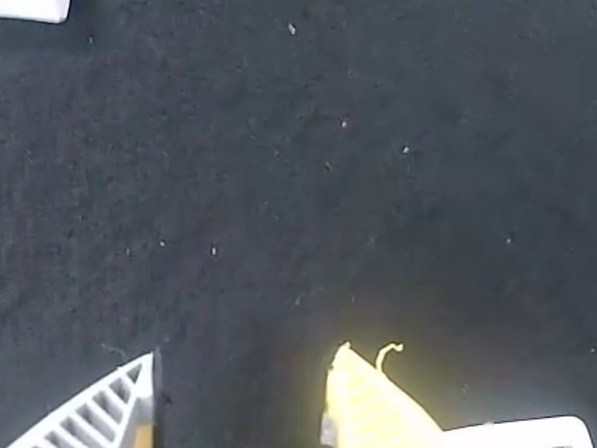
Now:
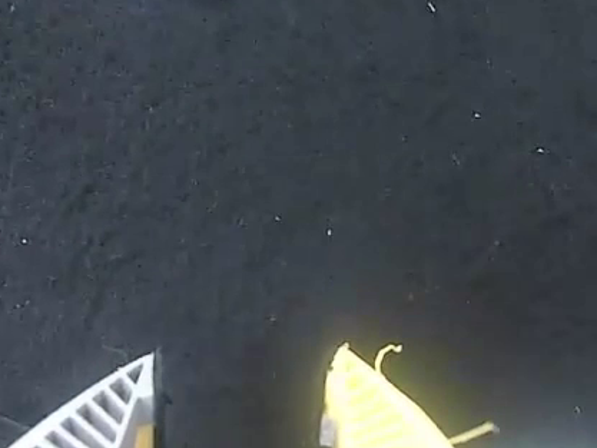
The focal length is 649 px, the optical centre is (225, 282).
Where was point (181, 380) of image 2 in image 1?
hidden
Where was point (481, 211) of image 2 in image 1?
[355, 212]
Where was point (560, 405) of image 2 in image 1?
[445, 384]
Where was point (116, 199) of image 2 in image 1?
[2, 245]
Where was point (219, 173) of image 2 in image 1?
[103, 207]
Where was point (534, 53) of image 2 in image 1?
[390, 60]
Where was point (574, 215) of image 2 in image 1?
[441, 205]
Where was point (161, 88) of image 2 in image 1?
[37, 132]
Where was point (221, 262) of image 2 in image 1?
[111, 292]
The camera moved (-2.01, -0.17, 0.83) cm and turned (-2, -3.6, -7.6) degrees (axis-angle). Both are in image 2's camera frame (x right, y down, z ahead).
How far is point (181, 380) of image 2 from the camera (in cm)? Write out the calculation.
In image 1: hidden, so can't triangulate
Estimated depth ≈ 17.4 cm
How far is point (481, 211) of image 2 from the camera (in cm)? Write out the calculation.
In image 1: (355, 212)
Lens distortion: small
Without the rotation = (355, 212) rotated by (2, 3.6, 7.6) degrees = (408, 209)
Shift in x = 408 − 481 = -73 px
Pixels from centre = 408 − 225 = 183 px
Depth = (focal length × move right − pixels from centre × move ahead) ÷ shift = (649 × (-2.01) − 183 × 0.83) ÷ (-73) = (-1304.49 − 151.89) ÷ (-73) = -1456.38 ÷ (-73) = 20.0 cm
